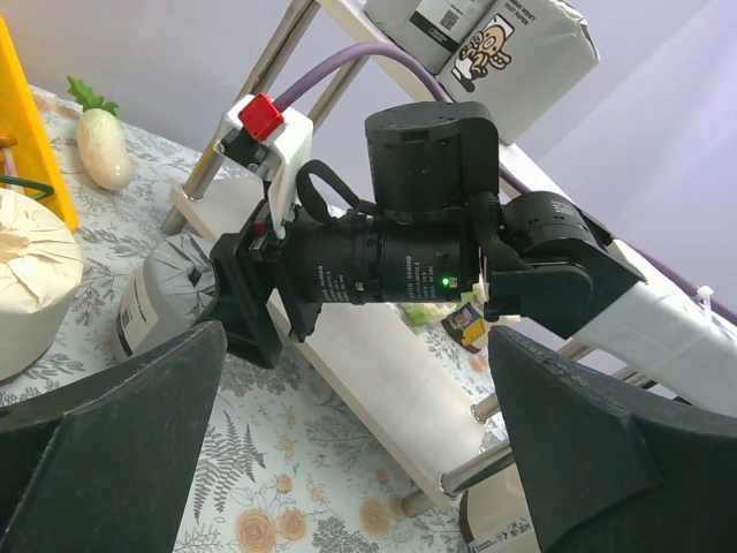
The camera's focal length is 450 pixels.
Camera distance of the spot at pixel 728,425? Answer in a sentence.
Answer:
The spot at pixel 728,425 has a depth from the camera of 0.069 m.
How far back from the lens is the spot at pixel 433,105? Answer in a sentence.
Answer:
The spot at pixel 433,105 lies at roughly 0.246 m from the camera.
So how far away from us is the spot at pixel 582,172 in this picture? Answer in a sentence.
Answer:
The camera depth at the spot at pixel 582,172 is 0.967 m.
Which one is farther, camera-wise: the spot at pixel 68,286 or the spot at pixel 30,80? Answer in a sentence.
Answer:
For the spot at pixel 68,286 versus the spot at pixel 30,80, the deeper object is the spot at pixel 30,80.
Length of the straight line joining the spot at pixel 68,286 and the spot at pixel 59,491? Answer in a sentence.
Answer:
From the spot at pixel 68,286 to the spot at pixel 59,491 it is 0.303 m.
